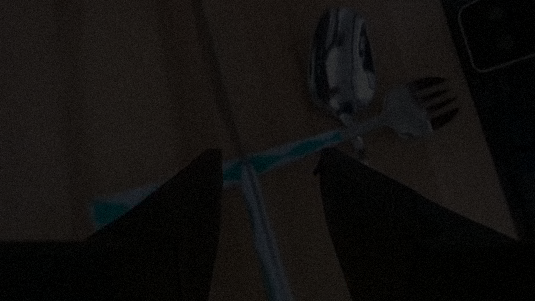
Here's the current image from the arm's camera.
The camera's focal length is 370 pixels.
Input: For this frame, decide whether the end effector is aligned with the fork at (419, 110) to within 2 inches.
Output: Nope.
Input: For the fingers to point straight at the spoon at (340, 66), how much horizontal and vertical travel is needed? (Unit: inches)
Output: Right by 1.7 inches / up by 0.4 inches.
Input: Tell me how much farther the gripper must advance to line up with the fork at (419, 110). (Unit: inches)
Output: 3.3 inches.
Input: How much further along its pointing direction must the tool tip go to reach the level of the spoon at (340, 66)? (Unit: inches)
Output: 3.3 inches.
